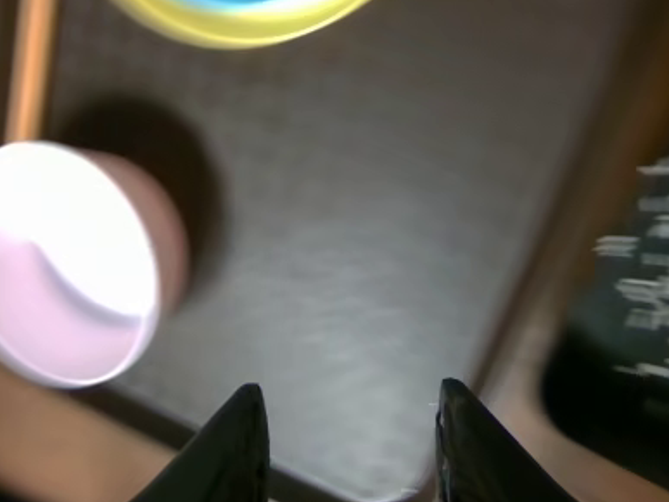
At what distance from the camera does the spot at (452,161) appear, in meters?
It's roughly 0.244 m from the lens.
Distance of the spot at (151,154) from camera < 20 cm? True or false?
false
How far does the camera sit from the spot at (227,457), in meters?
About 0.076 m from the camera.
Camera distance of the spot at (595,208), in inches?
Somewhere near 9.1 in.
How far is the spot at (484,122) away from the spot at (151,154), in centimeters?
About 16.6 cm.
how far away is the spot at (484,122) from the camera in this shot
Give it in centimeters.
Somewhere near 23.6 cm.
